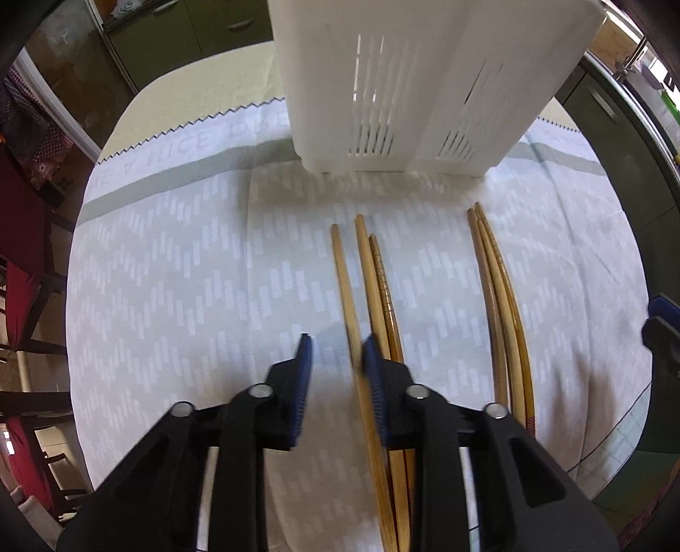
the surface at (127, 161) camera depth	0.164 meters.
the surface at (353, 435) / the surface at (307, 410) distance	0.027 meters.
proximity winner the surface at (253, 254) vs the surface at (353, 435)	The surface at (353, 435).
